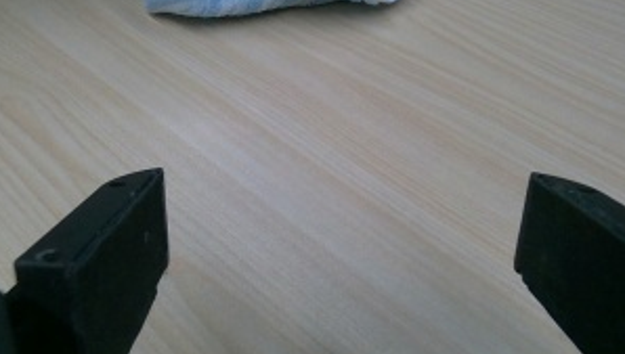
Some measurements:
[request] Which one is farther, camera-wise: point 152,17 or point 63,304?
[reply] Point 152,17 is the farther one.
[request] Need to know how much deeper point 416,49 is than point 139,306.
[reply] 15.0 centimeters farther.
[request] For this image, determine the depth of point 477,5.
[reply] 26.8 centimeters.
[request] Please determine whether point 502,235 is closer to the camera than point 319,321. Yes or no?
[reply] No
